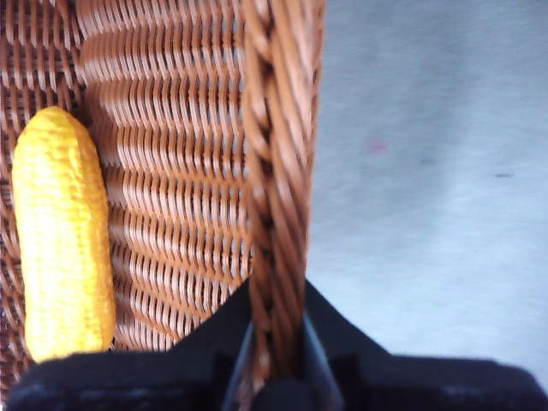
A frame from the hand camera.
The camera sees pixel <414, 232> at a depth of 29.3 cm.
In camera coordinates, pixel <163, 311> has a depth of 19.3 cm.
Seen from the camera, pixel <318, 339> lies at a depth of 8.5 cm.
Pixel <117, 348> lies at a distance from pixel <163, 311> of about 4.5 cm.
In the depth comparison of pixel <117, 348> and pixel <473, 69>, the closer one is pixel <117, 348>.
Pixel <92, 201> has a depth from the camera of 19.5 cm.
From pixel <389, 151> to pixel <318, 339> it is 22.2 cm.
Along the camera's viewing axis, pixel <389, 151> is 28.4 cm out.
